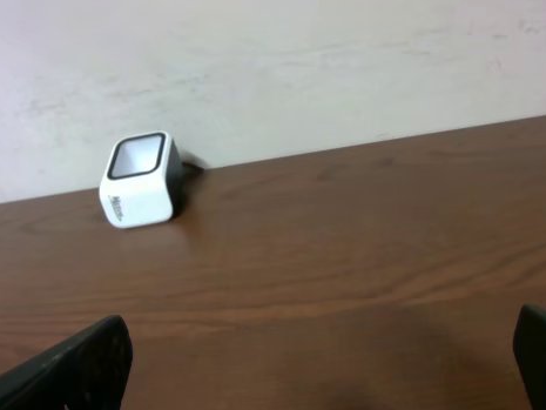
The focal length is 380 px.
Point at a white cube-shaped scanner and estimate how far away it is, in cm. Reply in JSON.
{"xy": [143, 177], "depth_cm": 47.0}
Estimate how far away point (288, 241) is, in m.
0.418
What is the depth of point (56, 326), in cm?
36.2
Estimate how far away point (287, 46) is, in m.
0.522
